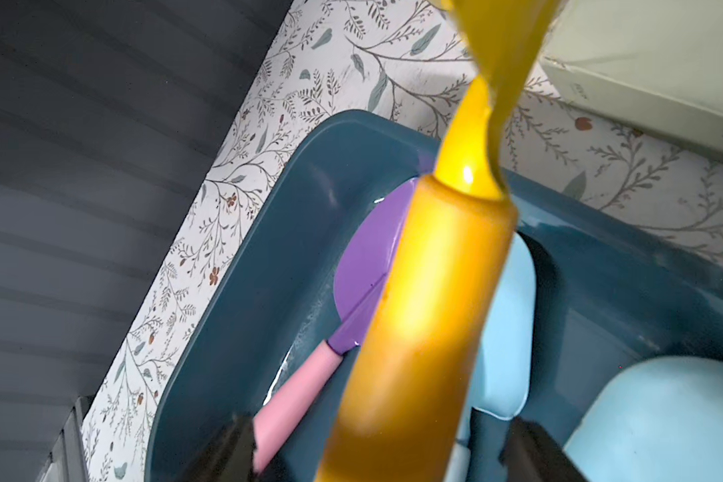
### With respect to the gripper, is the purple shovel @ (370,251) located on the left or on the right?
Going by the photo, left.

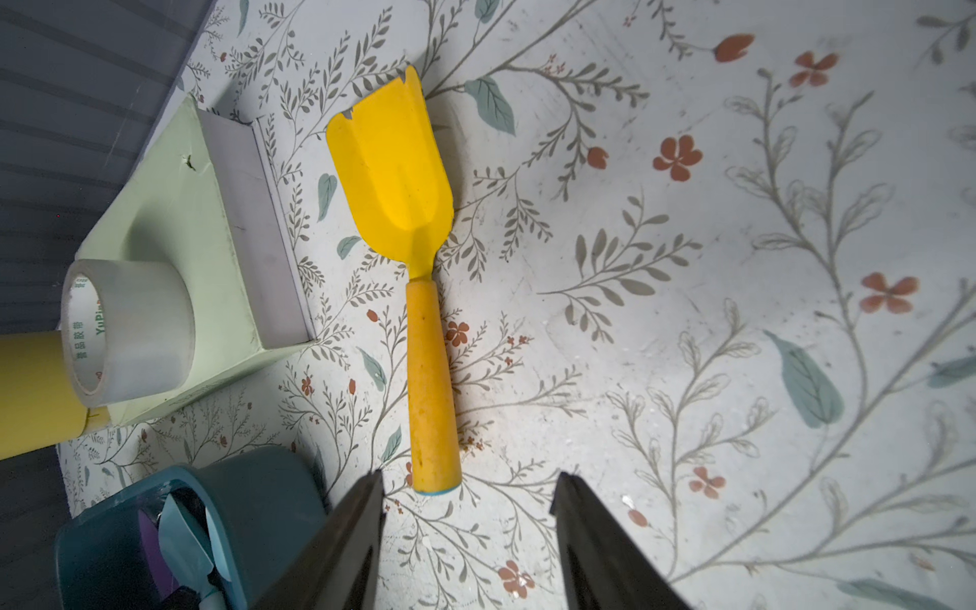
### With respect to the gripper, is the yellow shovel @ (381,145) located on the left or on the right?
Going by the photo, left.

